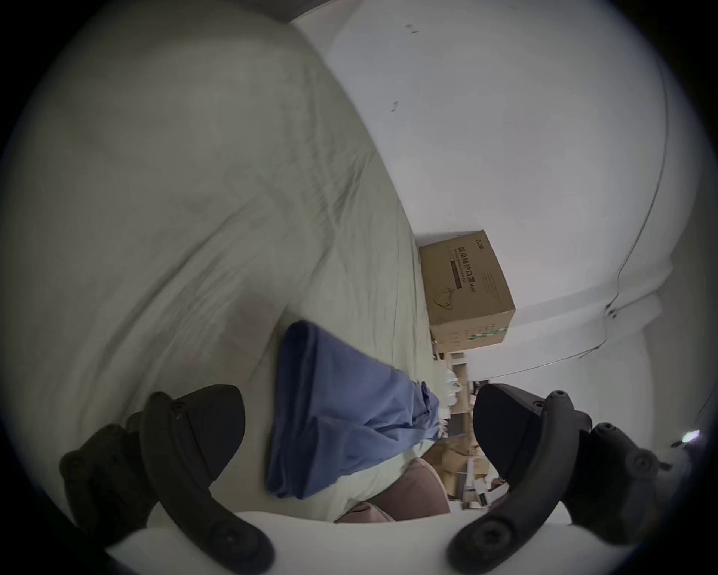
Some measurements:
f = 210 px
(1) how far apart the surface at (532, 287) and the surface at (405, 367)
Use centimeters. Reply in plain English.
Solution: ~209.3 cm
(2) is the surface at (405, 367) behind the surface at (484, 268) depth-wise
Solution: no
(3) What's the depth of the surface at (507, 166) in this frame? Use centimeters. Reply in plain English.
Solution: Close to 84.6 cm.
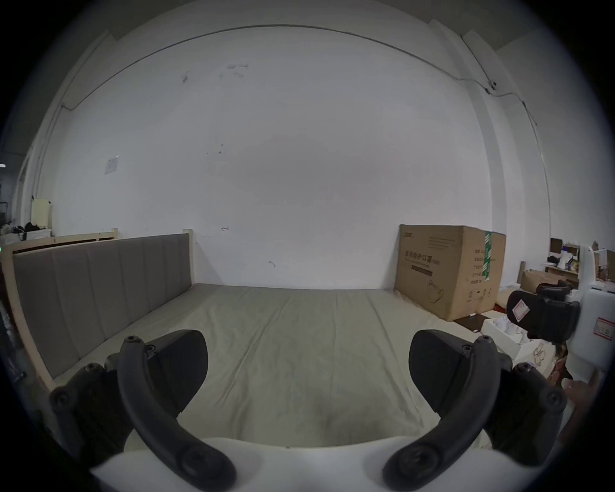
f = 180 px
(4) how far apart the surface at (238, 105) and the surface at (177, 272)
Use centimeters. Reply in plain English.
Solution: ~127.2 cm
(5) is the surface at (177, 272) behind the surface at (238, 105) depth-wise
Solution: no
(6) What's the depth of the surface at (394, 284) in this frame? Use centimeters. Reply in plain English.
Solution: Close to 130.0 cm.
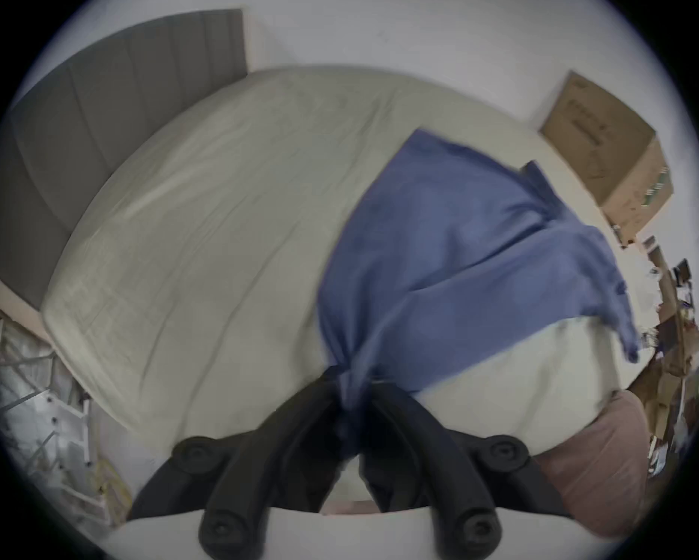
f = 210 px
(7) how far apart the surface at (260, 352) and the surface at (323, 186)
Use centimeters. Reply in plain English.
Solution: ~16.3 cm
(8) is the surface at (475, 230) behind the surface at (217, 288) depth-wise
Solution: yes
(9) What's the depth of the surface at (293, 155) in this frame? Use centimeters. Reply in plain English.
Solution: Close to 22.6 cm.
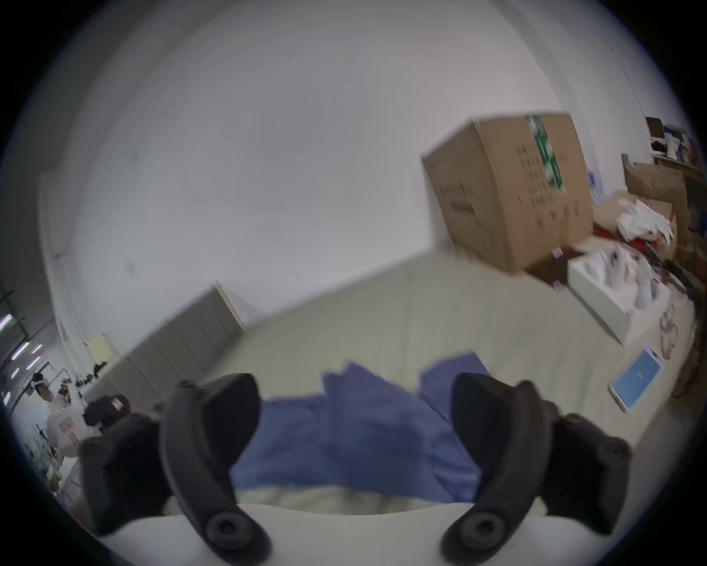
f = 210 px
(10) how far apart the surface at (516, 292) and the surface at (403, 189)
Use centimeters. Reply in plain English.
Solution: ~79.0 cm
(11) is the surface at (516, 292) behind the surface at (214, 275) depth-wise
Solution: no
(12) What's the depth of the surface at (403, 189) in this frame? Use centimeters. Reply in plain English.
Solution: Close to 104.1 cm.
